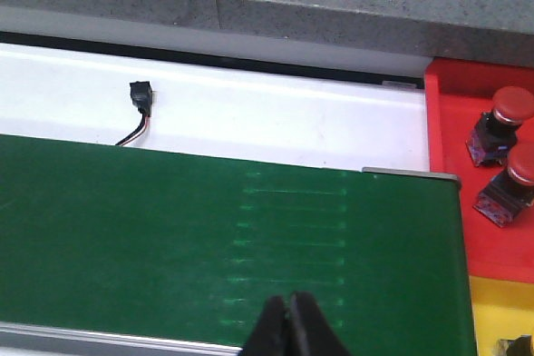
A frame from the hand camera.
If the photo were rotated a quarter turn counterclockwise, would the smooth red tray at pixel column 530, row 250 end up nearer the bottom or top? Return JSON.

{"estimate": "top"}

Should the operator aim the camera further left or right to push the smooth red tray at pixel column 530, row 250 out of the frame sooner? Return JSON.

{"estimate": "left"}

